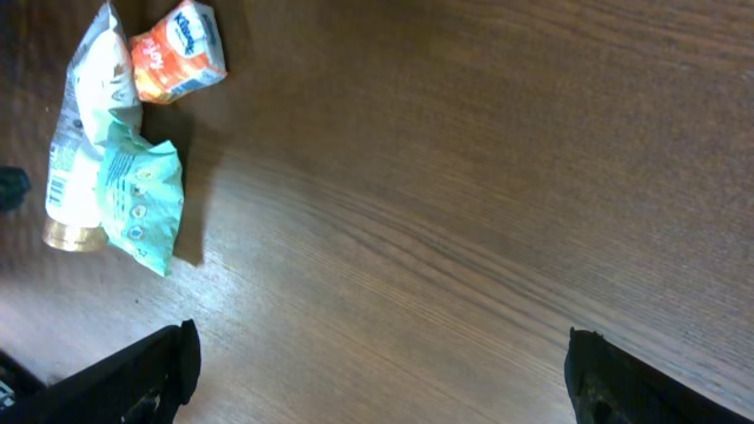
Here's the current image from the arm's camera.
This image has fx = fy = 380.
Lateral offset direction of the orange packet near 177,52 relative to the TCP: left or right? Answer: Left.
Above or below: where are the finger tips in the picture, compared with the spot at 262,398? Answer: Above.
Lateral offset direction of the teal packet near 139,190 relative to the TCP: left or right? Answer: Left.
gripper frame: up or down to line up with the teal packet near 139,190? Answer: Down.
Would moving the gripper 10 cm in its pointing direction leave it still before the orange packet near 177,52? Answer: Yes.
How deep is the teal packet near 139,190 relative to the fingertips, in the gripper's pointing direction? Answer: 20.1 cm.
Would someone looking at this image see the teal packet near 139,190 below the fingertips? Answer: No.
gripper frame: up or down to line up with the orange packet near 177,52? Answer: Up.
